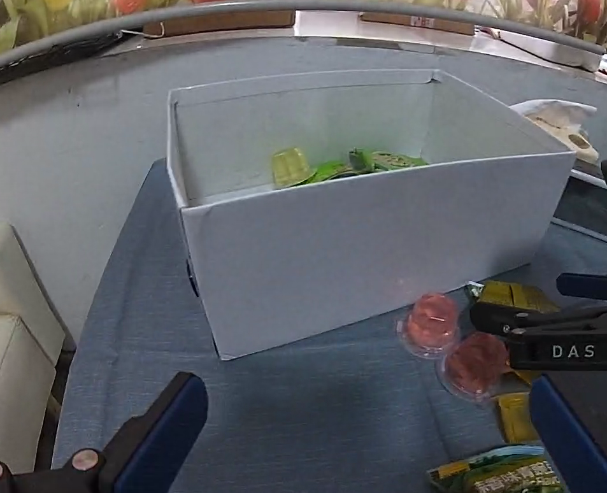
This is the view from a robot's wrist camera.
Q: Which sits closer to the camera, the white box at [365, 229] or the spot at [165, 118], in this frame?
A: the white box at [365, 229]
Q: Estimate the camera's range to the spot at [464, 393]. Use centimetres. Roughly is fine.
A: about 22 centimetres
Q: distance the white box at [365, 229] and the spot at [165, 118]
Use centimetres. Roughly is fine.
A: about 44 centimetres
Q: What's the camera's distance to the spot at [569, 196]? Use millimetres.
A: about 344 millimetres
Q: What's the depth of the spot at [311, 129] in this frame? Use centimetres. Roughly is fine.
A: about 39 centimetres
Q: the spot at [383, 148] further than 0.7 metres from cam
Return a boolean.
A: false
